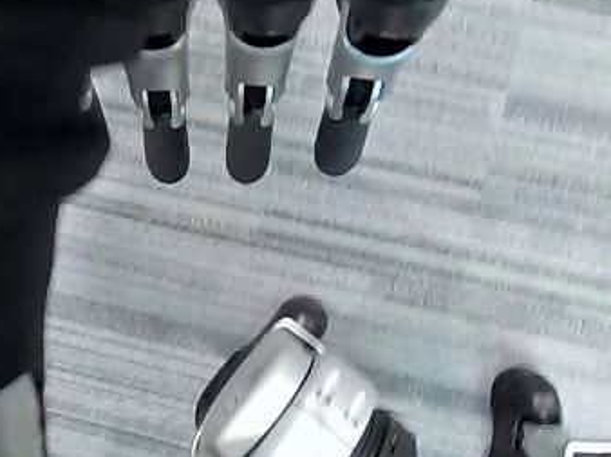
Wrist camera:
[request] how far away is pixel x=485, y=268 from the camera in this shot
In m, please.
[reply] 0.655 metres
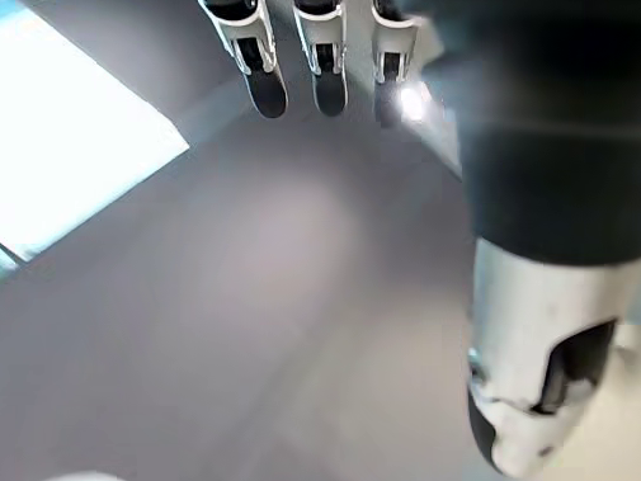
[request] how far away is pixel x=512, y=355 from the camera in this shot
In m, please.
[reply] 0.085 metres
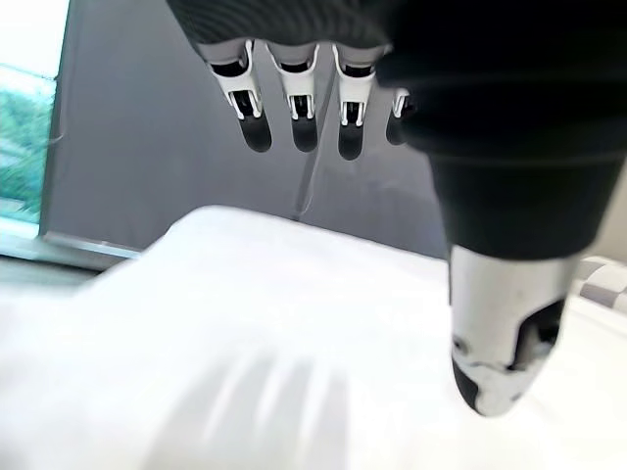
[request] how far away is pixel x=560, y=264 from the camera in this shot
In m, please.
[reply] 0.060 metres
